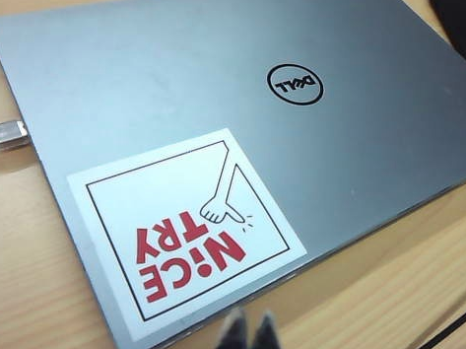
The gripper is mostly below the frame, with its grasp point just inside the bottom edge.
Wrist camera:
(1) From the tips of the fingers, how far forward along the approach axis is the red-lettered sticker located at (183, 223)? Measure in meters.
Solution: 0.115
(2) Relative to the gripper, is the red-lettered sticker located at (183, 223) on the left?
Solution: yes
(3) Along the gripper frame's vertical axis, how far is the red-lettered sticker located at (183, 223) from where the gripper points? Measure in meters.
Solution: down 0.060
